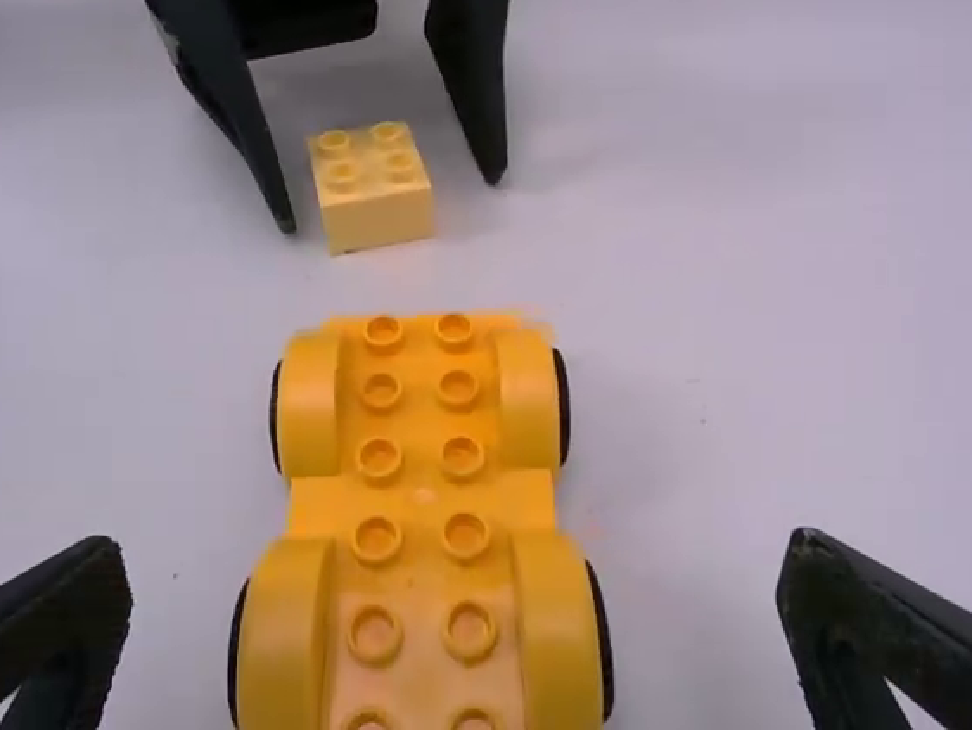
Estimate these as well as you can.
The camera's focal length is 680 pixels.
Before approaching the block located at (372, 185), how far must I move horizontally and vertically to be lined up in mm? Leave out the unit. Count left and down as positive.
=> [22, -24]
left or right of the gripper, the black wheel located at (595, 590)?
=> right
Along the gripper's pointing direction, would the block located at (372, 185) lie beyond a 84 mm advance?
=> Yes
Estimate depth: the black wheel located at (595, 590). I need it in mm. Leave out the unit.
=> 114
